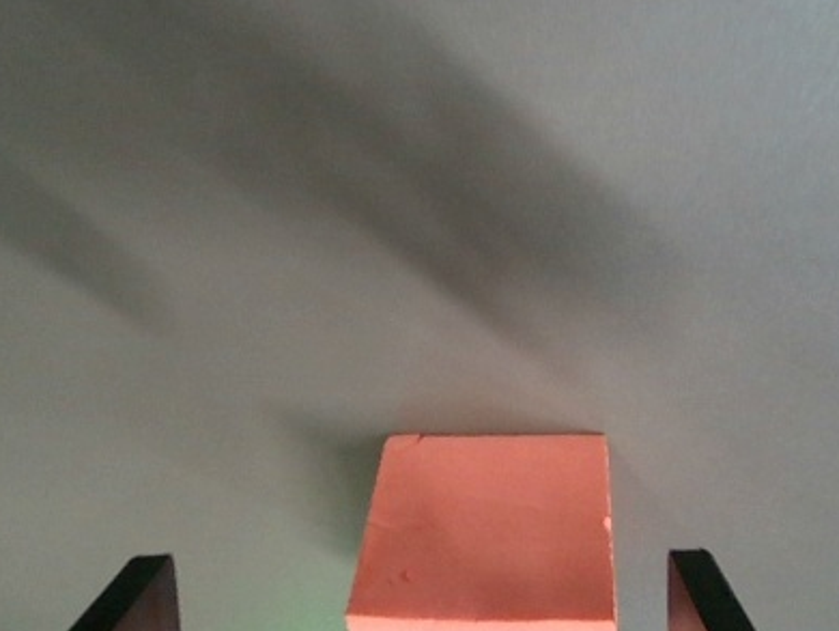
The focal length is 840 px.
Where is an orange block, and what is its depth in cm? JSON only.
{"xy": [482, 627], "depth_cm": 18.0}
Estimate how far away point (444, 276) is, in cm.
20.2
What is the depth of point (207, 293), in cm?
21.1
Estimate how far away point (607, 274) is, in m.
0.197
